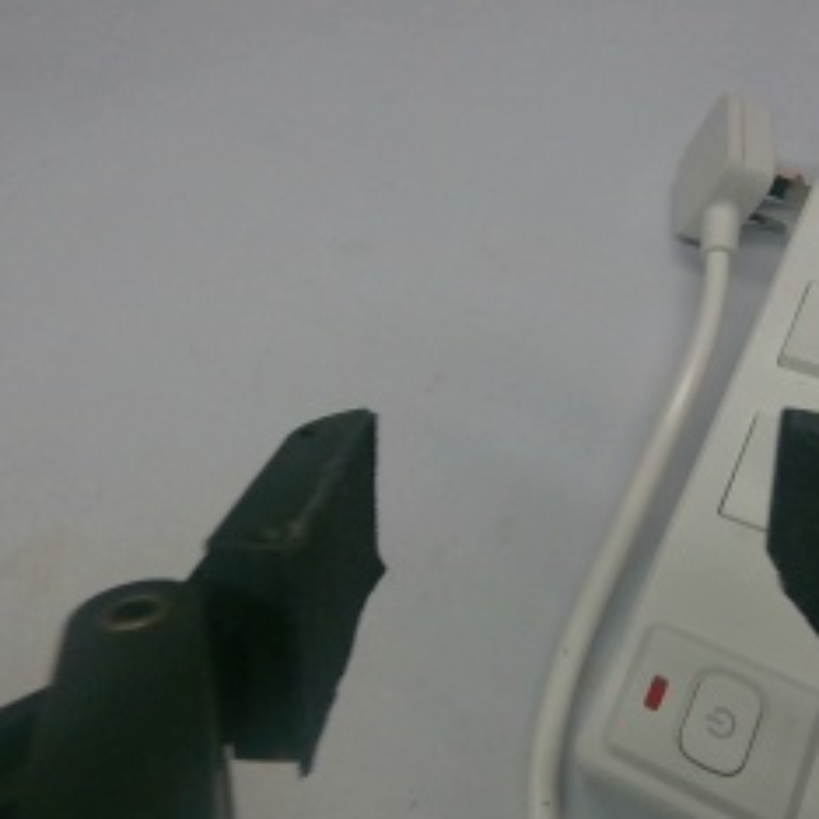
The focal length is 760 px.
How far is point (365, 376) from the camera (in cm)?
24.0
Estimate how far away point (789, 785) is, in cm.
14.4
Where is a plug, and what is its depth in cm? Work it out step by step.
Pixel: (726, 169)
Edges: (688, 240), (762, 109)
Size in pixels = sqrt((762 - 688)^2 + (240 - 109)^2) = 150 px
Physical size: about 4.3 cm
Depth = focal length * physical size / size in pixels = 760 * 4.3 / 150 = 21.8 cm
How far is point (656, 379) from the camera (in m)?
0.224
